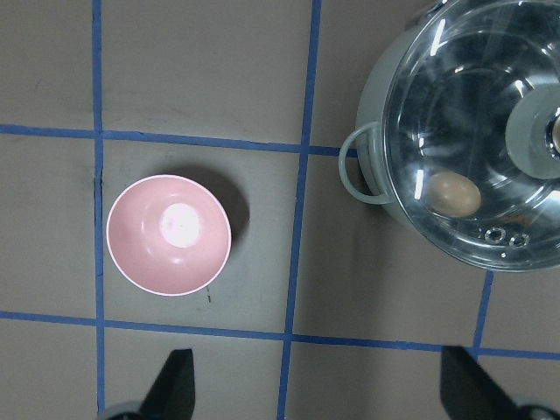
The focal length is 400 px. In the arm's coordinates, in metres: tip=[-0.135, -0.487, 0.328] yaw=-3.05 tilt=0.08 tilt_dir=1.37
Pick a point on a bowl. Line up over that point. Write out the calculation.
Bowl: at (168, 225)
Going straight down, the gripper lands at: (299, 210)
Gap right in the picture ≈ -0.155 m
Gap up in the picture ≈ -0.017 m
Picture right, in the arm's axes = (cos(yaw), sin(yaw)) = (cos(-3.05), sin(-3.05)) = (-0.996, -0.091)
Picture up, in the arm's axes = (-sin(yaw), cos(yaw)) = (0.091, -0.996)
Move = gap right × picture right + gap up × picture up = -0.155 × (-0.996, -0.091) + (-0.017) × (0.091, -0.996) = (0.153, 0.031) m
New position = tip + move = (-0.135, -0.487) + (0.153, 0.031) = (0.018, -0.456) m
Length of the move = √(0.153² + 0.031²) = 0.156 m
Lined up already (within 0.02 m)? 0.156 ≥ 0.02, so no
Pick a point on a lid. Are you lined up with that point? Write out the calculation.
Lid: at (471, 126)
Going straight down, the gripper lands at: (299, 210)
Gap right in the picture ≈ 0.173 m
Gap up in the picture ≈ 0.096 m
Picture right, in the arm's axes = (cos(yaw), sin(yaw)) = (cos(-3.05), sin(-3.05)) = (-0.996, -0.091)
Picture up, in the arm's axes = (-sin(yaw), cos(yaw)) = (0.091, -0.996)
Move = gap right × picture right + gap up × picture up = 0.173 × (-0.996, -0.091) + 0.096 × (0.091, -0.996) = (-0.164, -0.111) m
New position = tip + move = (-0.135, -0.487) + (-0.164, -0.111) = (-0.299, -0.598) m
Length of the move = √((-0.164)² + (-0.111)²) = 0.198 m
Lined up (within 0.02 m)? 0.198 ≥ 0.02, so no
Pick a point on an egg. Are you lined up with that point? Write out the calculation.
Egg: at (451, 194)
Going straight down, the gripper lands at: (299, 210)
Gap right in the picture ≈ 0.150 m
Gap up in the picture ≈ 0.028 m
Picture right, in the arm's axes = (cos(yaw), sin(yaw)) = (cos(-3.05), sin(-3.05)) = (-0.996, -0.091)
Picture up, in the arm's axes = (-sin(yaw), cos(yaw)) = (0.091, -0.996)
Move = gap right × picture right + gap up × picture up = 0.150 × (-0.996, -0.091) + 0.028 × (0.091, -0.996) = (-0.147, -0.042) m
New position = tip + move = (-0.135, -0.487) + (-0.147, -0.042) = (-0.282, -0.529) m
Length of the move = √((-0.147)² + (-0.042)²) = 0.153 m
Lined up (within 0.02 m)? 0.153 ≥ 0.02, so no
